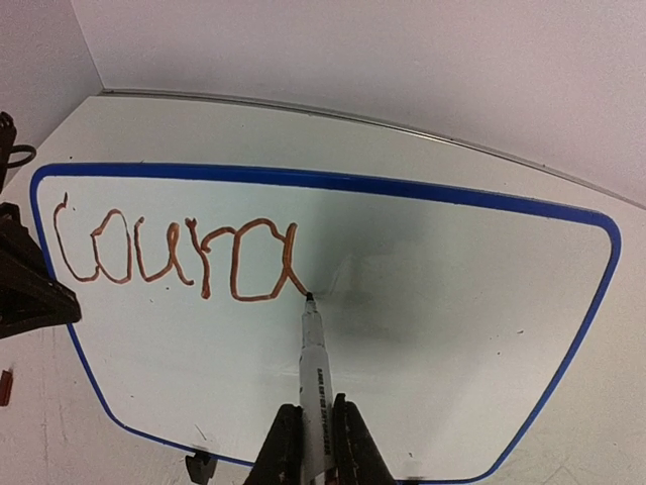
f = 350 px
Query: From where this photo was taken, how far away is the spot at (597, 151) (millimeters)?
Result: 381 millimetres
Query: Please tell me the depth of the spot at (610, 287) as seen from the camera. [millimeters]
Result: 311 millimetres
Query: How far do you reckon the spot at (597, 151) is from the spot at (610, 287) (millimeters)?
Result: 208 millimetres
